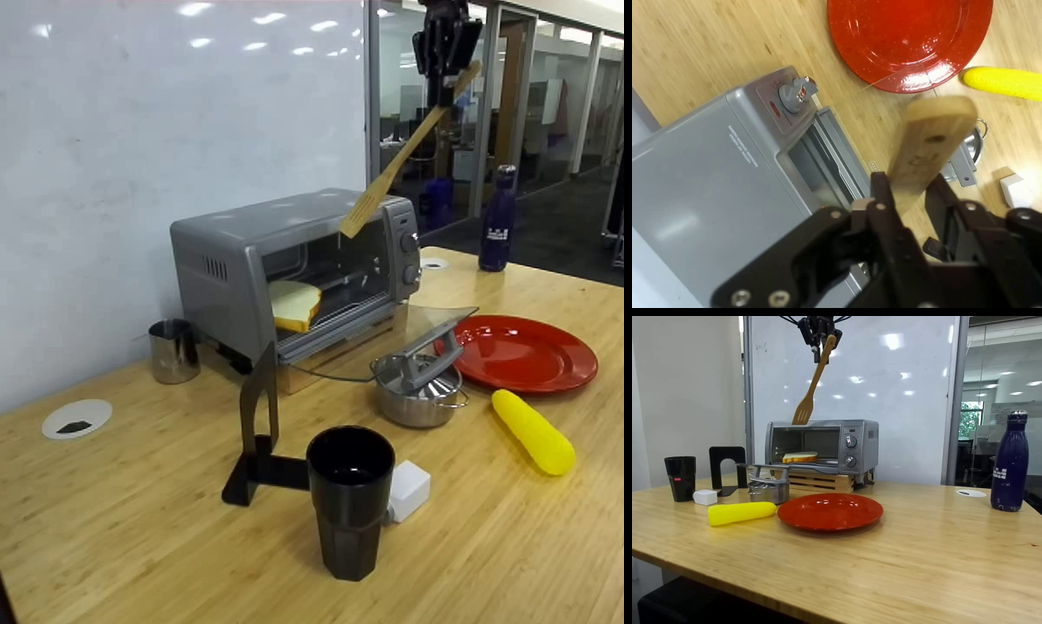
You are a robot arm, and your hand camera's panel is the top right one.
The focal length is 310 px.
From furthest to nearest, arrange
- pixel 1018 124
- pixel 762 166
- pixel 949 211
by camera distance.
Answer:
pixel 1018 124 > pixel 762 166 > pixel 949 211

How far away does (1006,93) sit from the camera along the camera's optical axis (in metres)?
0.512

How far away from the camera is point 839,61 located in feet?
1.773

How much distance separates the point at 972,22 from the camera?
0.498m

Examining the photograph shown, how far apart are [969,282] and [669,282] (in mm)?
570

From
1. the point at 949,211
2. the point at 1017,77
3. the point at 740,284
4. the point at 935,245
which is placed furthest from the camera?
the point at 935,245

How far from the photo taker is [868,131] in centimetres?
57.6

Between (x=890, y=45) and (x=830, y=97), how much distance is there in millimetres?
135

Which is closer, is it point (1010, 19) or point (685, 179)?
point (685, 179)

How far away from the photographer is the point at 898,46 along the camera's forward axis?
0.524 m

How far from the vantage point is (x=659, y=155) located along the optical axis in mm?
332

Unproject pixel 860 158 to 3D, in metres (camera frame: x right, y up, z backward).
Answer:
(0.045, -0.009, -0.592)

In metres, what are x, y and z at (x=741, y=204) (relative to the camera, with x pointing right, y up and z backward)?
(-0.103, -0.055, -0.346)

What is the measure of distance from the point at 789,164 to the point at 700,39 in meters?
0.327

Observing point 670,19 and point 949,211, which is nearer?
point 949,211

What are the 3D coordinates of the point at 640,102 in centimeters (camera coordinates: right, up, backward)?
(-36.1, 9.4, -59.7)

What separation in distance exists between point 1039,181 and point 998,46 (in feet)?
0.907

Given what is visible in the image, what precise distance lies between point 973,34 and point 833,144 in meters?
0.289

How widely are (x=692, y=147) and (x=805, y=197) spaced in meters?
0.128

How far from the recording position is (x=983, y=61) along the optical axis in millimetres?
528

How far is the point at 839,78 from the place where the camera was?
0.549 meters

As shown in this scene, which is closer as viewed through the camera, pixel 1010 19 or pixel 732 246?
pixel 732 246

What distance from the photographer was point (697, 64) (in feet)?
1.807
